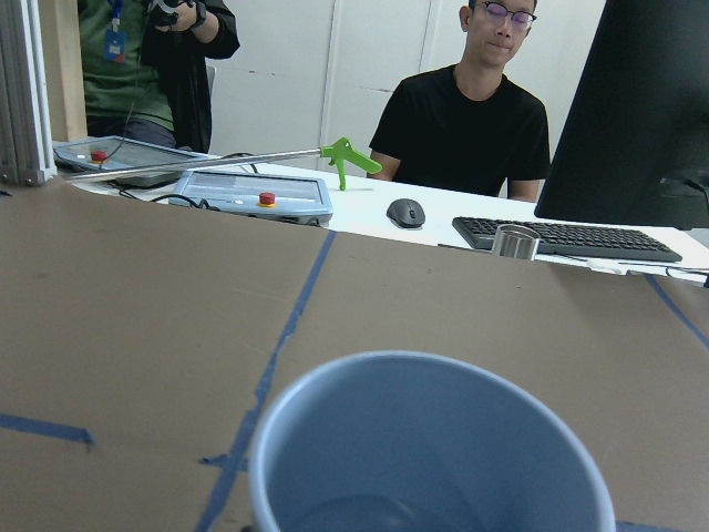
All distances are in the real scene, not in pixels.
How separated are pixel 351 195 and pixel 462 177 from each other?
458mm

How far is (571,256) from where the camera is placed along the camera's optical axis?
3.201 ft

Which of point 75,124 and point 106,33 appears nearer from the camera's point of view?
point 75,124

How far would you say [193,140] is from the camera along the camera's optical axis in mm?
1643

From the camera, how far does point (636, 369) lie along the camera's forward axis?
445 mm

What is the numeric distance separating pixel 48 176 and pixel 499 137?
1.145 meters

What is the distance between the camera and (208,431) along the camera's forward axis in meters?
0.316

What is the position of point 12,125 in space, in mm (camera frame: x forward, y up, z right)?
(613, 167, -412)

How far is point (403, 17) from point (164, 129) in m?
1.259

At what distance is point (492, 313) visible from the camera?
50.8 cm

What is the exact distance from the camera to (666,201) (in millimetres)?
723

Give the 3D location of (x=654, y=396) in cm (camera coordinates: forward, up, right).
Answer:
(41.1, -10.6, 24.0)

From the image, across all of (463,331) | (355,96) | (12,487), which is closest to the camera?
(12,487)

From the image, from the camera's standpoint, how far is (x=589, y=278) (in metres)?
0.619

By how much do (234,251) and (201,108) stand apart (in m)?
1.277

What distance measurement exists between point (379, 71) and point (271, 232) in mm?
1925

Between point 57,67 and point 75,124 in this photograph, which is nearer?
point 57,67

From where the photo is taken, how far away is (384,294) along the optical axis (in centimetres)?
51.6

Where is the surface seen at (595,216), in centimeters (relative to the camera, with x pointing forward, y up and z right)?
(71.0, 6.6, 33.2)

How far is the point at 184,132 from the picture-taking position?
1.614m

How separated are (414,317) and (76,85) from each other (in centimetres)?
120.8

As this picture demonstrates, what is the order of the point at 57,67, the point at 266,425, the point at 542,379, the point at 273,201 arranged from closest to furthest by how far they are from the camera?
1. the point at 266,425
2. the point at 542,379
3. the point at 273,201
4. the point at 57,67
